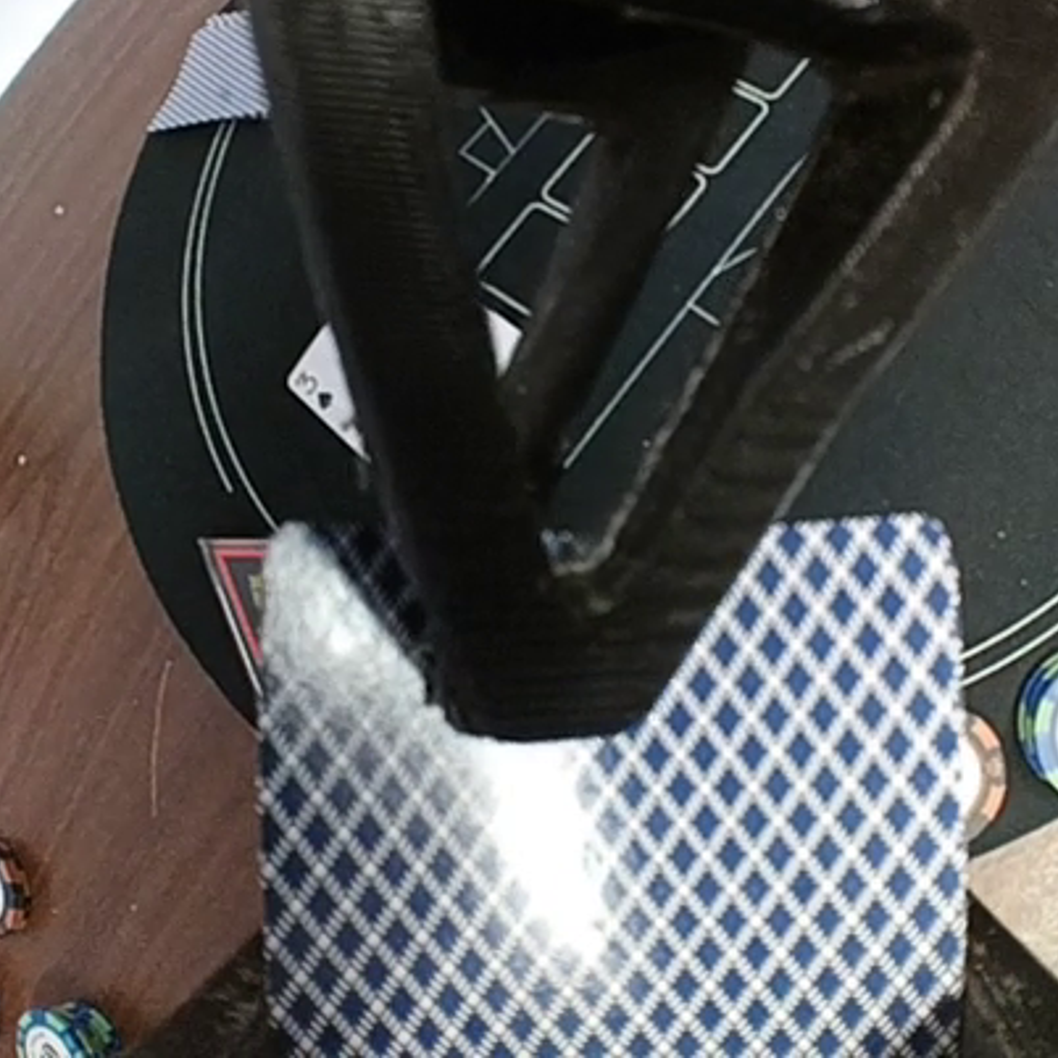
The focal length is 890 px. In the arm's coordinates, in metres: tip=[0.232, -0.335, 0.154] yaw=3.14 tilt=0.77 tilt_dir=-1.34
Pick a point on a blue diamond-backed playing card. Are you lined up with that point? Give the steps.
Blue diamond-backed playing card: pixel (725, 875)
Spot straight below the gripper: (632, 911)
Offset right in the picture: about 0.014 m
Offset up in the picture: about 0.009 m
Picture right, in the arm's axes = (cos(yaw), sin(yaw)) = (cos(3.14), sin(3.14)) = (-1.000, 0.002)
Picture up, in the arm's axes = (-sin(yaw), cos(yaw)) = (-0.002, -1.000)
Move = offset right * picture right + offset up * picture up = 0.014 * (-1.000, 0.002) + 0.009 * (-0.002, -1.000) = (-0.014, -0.009) m
New position = tip + move = (0.232, -0.335) + (-0.014, -0.009) = (0.218, -0.344) m
Distance to move = sqrt((-0.014)^2 + (-0.009)^2) = 0.017 m
Lined up (within 0.02 m)? 0.017 < 0.02, so yes
